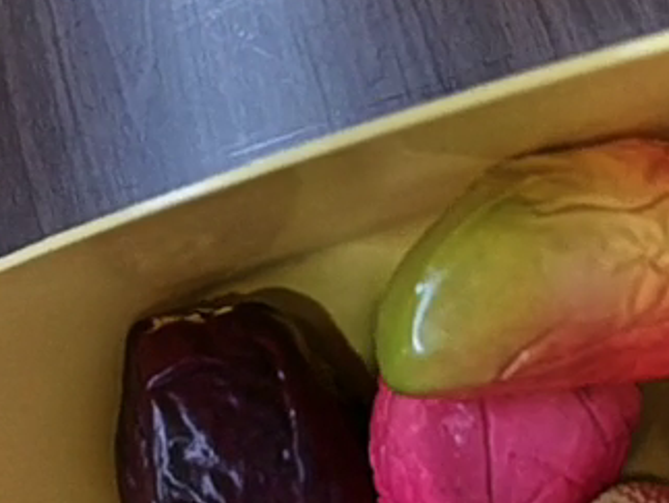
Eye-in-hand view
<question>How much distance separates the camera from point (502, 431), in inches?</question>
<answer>Roughly 5.3 inches from the viewpoint.</answer>
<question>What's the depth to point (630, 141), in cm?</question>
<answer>Close to 12.3 centimetres.</answer>
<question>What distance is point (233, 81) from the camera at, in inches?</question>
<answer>Roughly 8.5 inches from the viewpoint.</answer>
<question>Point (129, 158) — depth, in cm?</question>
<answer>Somewhere near 23.0 centimetres.</answer>
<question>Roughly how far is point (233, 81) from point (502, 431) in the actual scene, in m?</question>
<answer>The distance is about 0.137 metres.</answer>
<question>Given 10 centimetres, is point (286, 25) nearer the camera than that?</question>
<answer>nope</answer>
